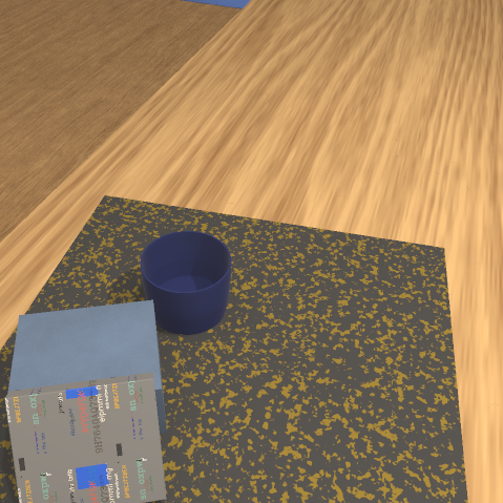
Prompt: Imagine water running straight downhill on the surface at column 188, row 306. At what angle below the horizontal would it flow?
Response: 89 deg.

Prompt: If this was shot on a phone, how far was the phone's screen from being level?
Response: 48 deg.

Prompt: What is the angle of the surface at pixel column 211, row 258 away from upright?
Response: 3 deg.

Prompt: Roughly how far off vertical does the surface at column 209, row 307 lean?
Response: 2 deg.

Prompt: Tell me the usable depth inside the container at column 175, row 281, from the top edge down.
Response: 4.5 cm.

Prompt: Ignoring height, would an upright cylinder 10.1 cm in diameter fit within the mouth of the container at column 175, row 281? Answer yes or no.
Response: No.

